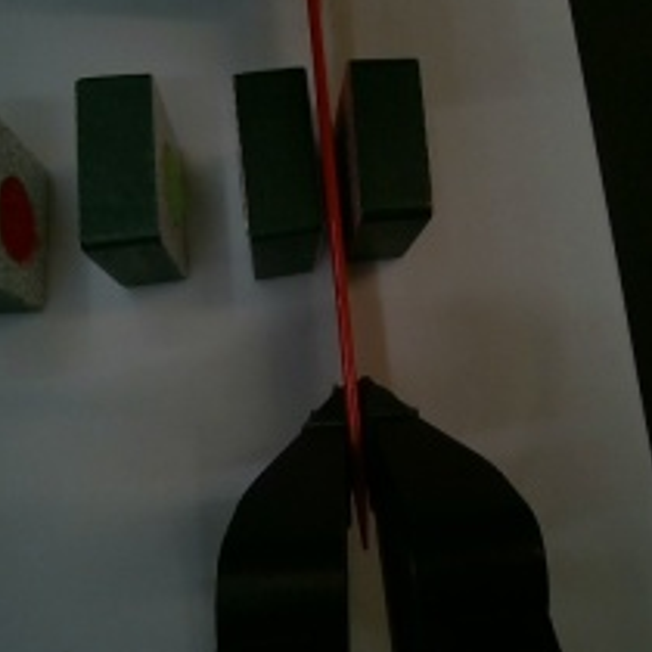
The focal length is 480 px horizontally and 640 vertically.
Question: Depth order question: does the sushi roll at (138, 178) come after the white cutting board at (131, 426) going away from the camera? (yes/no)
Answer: No.

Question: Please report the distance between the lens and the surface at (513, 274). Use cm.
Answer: Its depth is about 16.5 cm.

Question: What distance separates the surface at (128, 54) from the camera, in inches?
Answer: That's 6.6 in.

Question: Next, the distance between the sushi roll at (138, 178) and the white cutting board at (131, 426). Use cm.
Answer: Somewhere around 6.0 cm.

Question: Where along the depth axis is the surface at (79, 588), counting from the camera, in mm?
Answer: Estimated at 146 mm.

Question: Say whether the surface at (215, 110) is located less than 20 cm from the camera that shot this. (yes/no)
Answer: Yes.

